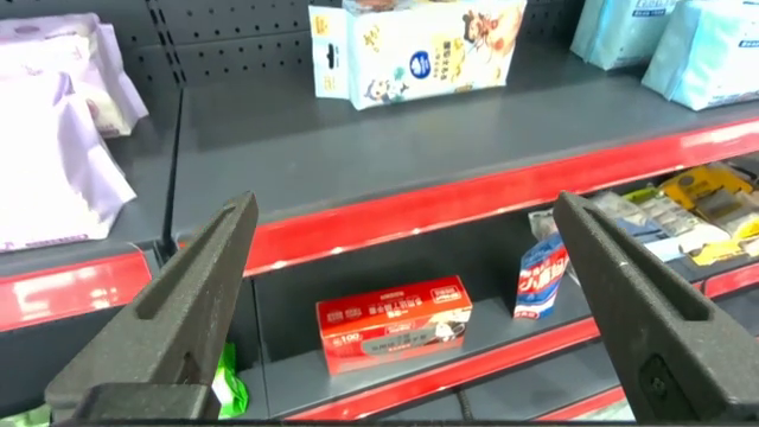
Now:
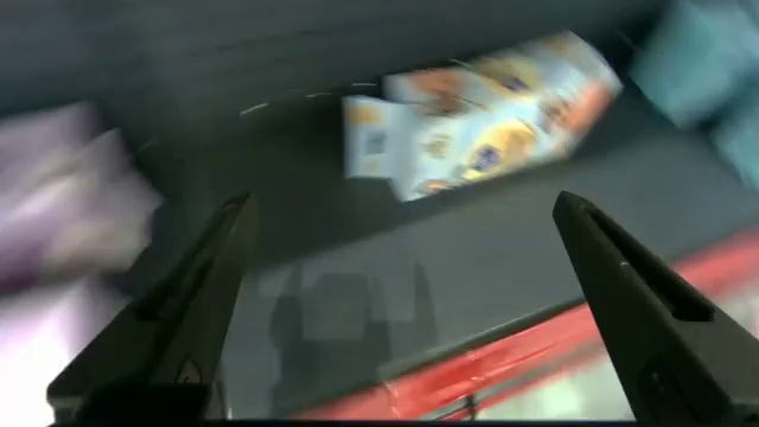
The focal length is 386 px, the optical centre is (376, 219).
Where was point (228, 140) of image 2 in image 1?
[219, 81]
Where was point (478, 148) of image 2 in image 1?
[414, 53]
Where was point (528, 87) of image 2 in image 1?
[450, 2]
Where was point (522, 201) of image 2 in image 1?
[461, 111]
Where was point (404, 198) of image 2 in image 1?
[359, 106]
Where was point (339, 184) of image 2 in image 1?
[308, 103]
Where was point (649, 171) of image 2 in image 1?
[580, 97]
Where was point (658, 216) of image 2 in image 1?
[585, 120]
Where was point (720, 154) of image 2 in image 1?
[647, 89]
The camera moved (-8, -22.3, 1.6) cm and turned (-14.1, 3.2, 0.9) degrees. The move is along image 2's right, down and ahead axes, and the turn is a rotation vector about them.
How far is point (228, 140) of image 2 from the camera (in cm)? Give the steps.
Same point in image 1: (219, 81)
Lens distortion: small
Without the rotation = (219, 81) rotated by (14.1, -3.2, -0.9) degrees = (167, -42)
Disparity in y = -42 − 140 = -182 px
Pixels from centre = -42 − 219 = -261 px
Depth = (focal length × move down − pixels from centre × move ahead) ÷ disparity = (386 × (-22.3) − (-261) × 1.6) ÷ (-182) = (-8607.8 − (-417.6)) ÷ (-182) = -8190.2 ÷ (-182) = 45.0 cm
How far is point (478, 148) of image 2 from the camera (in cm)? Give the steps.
Same point in image 1: (414, 53)
Lens distortion: small
Without the rotation = (414, 53) rotated by (14.1, -3.2, -0.9) degrees = (393, -75)
Disparity in y = -75 − 148 = -223 px
Pixels from centre = -75 − 219 = -294 px
Depth = (focal length × move down − pixels from centre × move ahead) ÷ disparity = (386 × (-22.3) − (-294) × 1.6) ÷ (-223) = (-8607.8 − (-470.4)) ÷ (-223) = -8137.4 ÷ (-223) = 36.5 cm
